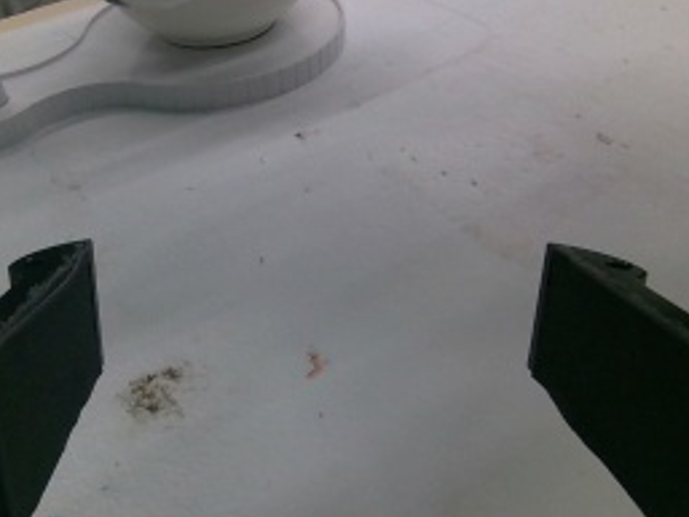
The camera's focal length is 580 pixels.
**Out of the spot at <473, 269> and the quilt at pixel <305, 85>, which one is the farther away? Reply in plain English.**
I can't tell, because I don't see any quilt.

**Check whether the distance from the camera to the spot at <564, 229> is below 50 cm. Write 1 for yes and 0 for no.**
1

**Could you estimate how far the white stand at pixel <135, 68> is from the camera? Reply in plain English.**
About 32 cm.

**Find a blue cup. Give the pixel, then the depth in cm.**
This image doesn't seem to have a blue cup in it.

